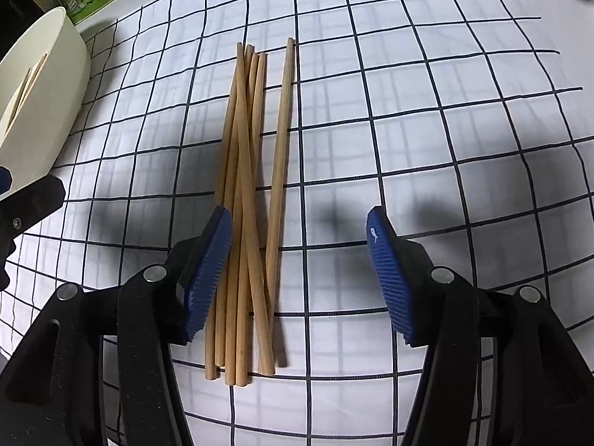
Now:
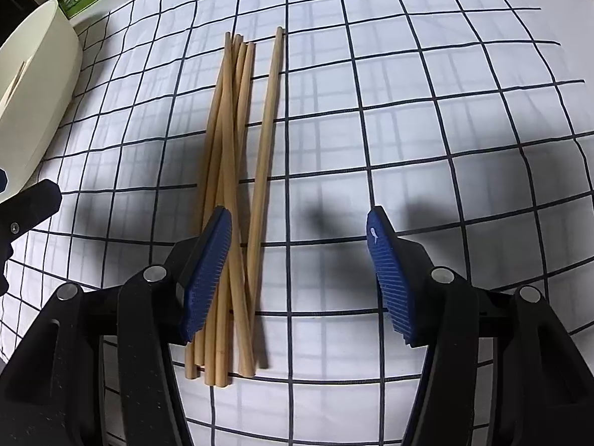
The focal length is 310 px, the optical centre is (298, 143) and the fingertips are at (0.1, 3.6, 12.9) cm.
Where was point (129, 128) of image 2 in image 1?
[143, 137]
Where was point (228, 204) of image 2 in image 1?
[246, 210]
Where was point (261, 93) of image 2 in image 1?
[274, 103]
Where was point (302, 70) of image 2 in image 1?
[313, 80]
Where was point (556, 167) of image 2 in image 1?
[555, 172]
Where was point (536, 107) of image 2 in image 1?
[536, 115]
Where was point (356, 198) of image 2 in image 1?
[368, 204]
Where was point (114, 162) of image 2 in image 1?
[128, 170]
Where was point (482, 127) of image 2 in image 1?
[485, 135]
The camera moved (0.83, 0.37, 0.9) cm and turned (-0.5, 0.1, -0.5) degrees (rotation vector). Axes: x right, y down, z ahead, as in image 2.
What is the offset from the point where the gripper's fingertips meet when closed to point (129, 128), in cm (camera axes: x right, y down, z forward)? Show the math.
Same point in image 1: (143, 137)
Lens distortion: too large to triangulate
Depth by eye: about 23.0 cm
Right of the camera: about -14.1 cm
Down from the camera: about -1.2 cm
Offset = (right, down, depth) - fingertips = (-14.1, -1.2, 23.0) - (0.1, 3.6, 12.9) = (-14.2, -4.8, 10.1) cm
Between the fingers? no
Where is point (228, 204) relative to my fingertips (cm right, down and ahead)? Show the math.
Same point in image 1: (246, 210)
Lens distortion: small
With the camera's turn undone = (246, 210) rotated by (0.5, -0.1, 0.5) degrees = (245, 207)
Shift in x = 245 - 228 = 17 px
Pixels from centre = 245 - 298 = -53 px
Depth = (focal length * move right - pixels from centre * move ahead) / shift = (310 * 0.83 - (-53) * 0.9) / 17 = (257.3 - (-47.7)) / 17 = 305 / 17 = 17.9 cm
Right of the camera: about -4.2 cm
Down from the camera: about 3.6 cm
Offset = (right, down, depth) - fingertips = (-4.2, 3.6, 17.9) - (0.1, 3.6, 12.9) = (-4.3, 0.0, 5.0) cm
Between the fingers? no
